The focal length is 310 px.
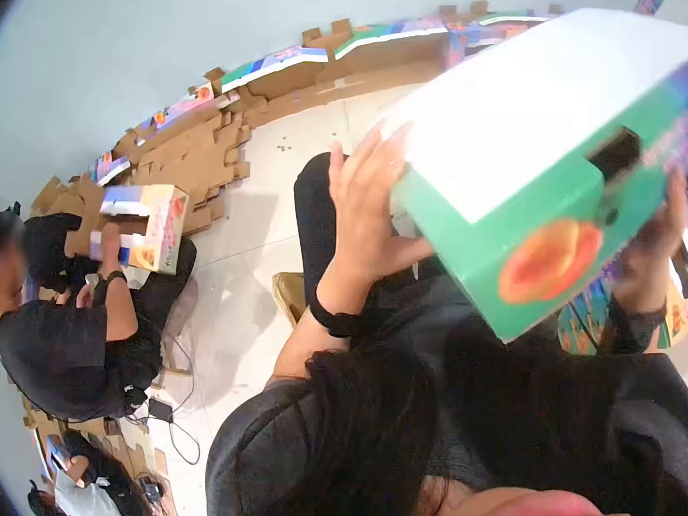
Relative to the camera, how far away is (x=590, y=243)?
0.134 m

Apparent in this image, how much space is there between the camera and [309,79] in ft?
4.227

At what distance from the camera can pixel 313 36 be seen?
42.84 inches

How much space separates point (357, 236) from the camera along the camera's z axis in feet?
0.853

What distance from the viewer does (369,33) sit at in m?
1.039

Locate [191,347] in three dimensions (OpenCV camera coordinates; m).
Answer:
(-0.600, 0.332, 1.032)

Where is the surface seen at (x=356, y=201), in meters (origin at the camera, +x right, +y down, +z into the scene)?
(0.009, -0.044, 0.235)

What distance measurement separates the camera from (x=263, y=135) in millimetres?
1317

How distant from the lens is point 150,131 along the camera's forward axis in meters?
1.338

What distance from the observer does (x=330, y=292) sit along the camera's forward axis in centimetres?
31.9

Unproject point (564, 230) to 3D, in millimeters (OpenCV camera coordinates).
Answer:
(107, -13, 122)

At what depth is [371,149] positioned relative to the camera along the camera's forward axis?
0.730 ft
